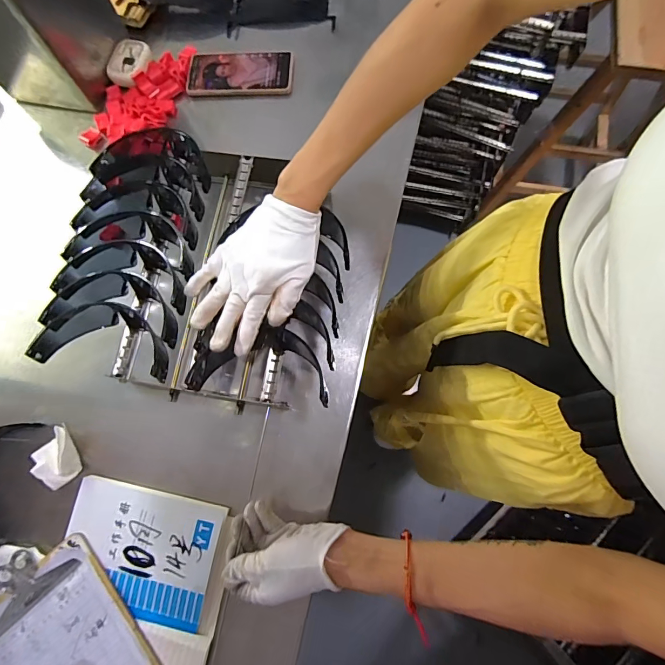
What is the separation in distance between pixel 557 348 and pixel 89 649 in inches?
21.26

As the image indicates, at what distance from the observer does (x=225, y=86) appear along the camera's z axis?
23.38 inches

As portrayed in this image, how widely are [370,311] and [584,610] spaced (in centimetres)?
35.4

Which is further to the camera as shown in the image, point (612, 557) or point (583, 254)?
point (612, 557)

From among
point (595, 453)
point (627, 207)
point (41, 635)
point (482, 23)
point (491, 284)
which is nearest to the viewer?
point (627, 207)

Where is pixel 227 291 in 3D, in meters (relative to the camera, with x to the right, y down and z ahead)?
(-0.108, -0.042, 0.403)

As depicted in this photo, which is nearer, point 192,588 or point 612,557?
point 612,557

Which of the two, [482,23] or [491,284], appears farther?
[491,284]

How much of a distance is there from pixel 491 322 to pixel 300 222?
199mm

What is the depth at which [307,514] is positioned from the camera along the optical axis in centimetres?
49.6

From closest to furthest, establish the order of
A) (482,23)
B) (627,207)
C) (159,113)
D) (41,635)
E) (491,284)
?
(627,207)
(482,23)
(491,284)
(41,635)
(159,113)

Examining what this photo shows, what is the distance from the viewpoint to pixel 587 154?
1.035 m

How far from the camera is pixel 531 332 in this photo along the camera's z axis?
0.328 metres

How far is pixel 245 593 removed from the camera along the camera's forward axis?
0.378 metres

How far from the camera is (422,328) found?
53.4cm

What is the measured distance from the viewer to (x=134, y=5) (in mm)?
627

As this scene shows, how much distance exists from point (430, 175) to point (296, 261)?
37.37 inches

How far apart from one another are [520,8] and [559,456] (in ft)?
1.077

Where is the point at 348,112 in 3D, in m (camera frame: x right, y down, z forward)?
(0.013, -0.188, 0.335)

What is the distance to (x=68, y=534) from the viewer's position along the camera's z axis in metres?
0.438

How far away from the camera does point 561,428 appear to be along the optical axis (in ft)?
1.062

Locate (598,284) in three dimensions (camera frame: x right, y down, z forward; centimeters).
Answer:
(18.6, -3.4, 28.1)

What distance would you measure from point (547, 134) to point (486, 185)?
191mm
